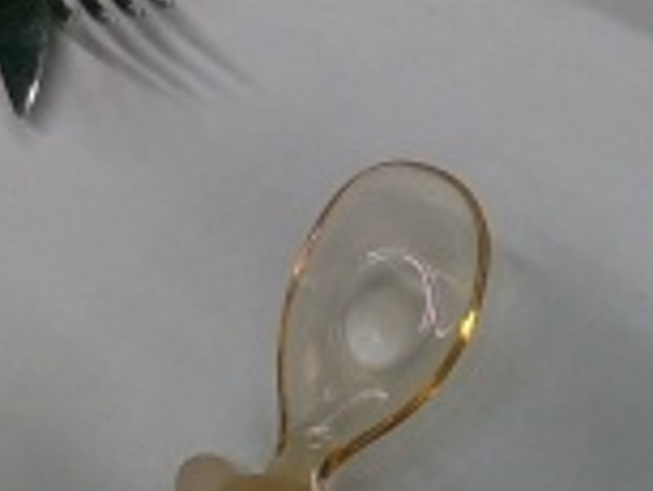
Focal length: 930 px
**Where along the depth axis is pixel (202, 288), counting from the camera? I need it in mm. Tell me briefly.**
Measured from the camera, pixel (202, 288) is 148 mm away.

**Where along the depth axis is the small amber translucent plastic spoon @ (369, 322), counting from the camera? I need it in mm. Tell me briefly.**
Measured from the camera, the small amber translucent plastic spoon @ (369, 322) is 146 mm away.

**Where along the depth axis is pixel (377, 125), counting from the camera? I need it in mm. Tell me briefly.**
Measured from the camera, pixel (377, 125) is 167 mm away.

